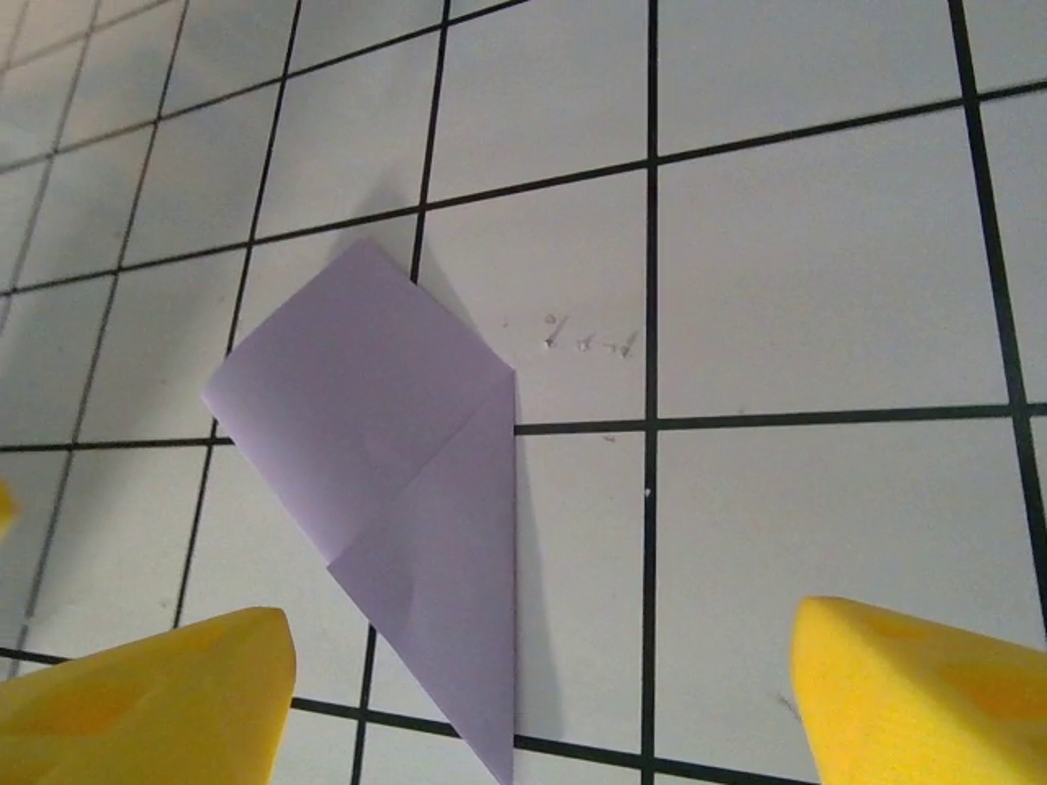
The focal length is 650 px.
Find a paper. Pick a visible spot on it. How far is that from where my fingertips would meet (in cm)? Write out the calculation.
Where the fingertips would meet: pixel (537, 637), depth ≈ 9.3 cm
Paper: pixel (395, 493), depth ≈ 24.2 cm
Forward = object depth - fingertip depth = 24.2 - 9.3 = 14.9 cm
Right of the fingertips ≈ -5.0 cm
Down from the fingertips ≈ 0.1 cm
Distance = √(forward² + right² + down²) = √(14.9² + (-5.0)² + 0.1²) = 15.7 cm
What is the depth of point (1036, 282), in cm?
17.9
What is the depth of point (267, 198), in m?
0.322
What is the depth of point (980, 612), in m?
0.163
